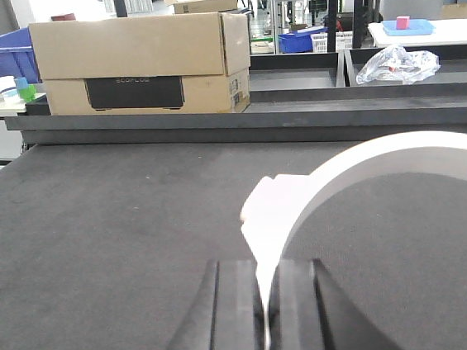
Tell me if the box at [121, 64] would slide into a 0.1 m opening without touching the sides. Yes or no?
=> no
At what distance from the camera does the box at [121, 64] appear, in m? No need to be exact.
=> 1.0
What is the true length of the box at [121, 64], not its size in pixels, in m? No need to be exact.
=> 0.5
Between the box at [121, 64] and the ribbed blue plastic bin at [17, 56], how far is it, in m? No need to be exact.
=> 1.0
